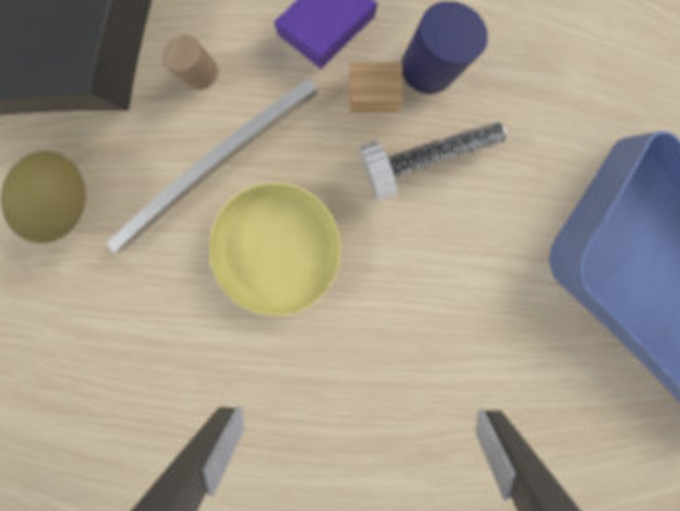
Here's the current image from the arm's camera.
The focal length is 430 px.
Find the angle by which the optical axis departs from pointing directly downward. 7°.
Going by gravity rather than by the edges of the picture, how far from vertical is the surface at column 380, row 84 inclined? 90°.
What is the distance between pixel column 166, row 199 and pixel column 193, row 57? 3.8 inches.
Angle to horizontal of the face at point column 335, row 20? 0°.
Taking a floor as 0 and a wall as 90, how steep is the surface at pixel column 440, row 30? 0°.
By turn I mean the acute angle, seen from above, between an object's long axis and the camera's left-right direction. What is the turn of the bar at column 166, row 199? 36°.
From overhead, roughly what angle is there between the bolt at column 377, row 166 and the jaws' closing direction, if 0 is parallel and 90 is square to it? 20°.
